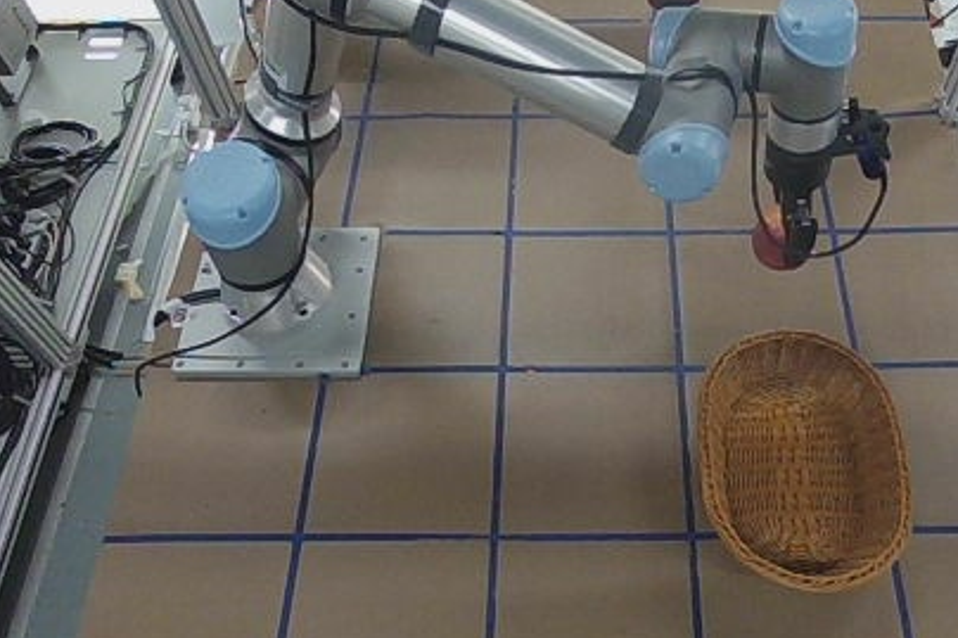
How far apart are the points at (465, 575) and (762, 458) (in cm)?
39.3
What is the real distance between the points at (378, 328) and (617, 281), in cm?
34.7
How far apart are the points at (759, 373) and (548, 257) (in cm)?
35.9
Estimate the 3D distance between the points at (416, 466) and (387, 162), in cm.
53.6
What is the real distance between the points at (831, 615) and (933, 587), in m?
0.130
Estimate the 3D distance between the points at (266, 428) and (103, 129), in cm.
167.0
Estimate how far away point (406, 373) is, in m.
1.185
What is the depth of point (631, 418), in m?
1.149
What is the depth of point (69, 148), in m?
2.295
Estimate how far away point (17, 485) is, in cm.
183.6
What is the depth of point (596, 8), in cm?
156.1
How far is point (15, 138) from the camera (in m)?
2.308
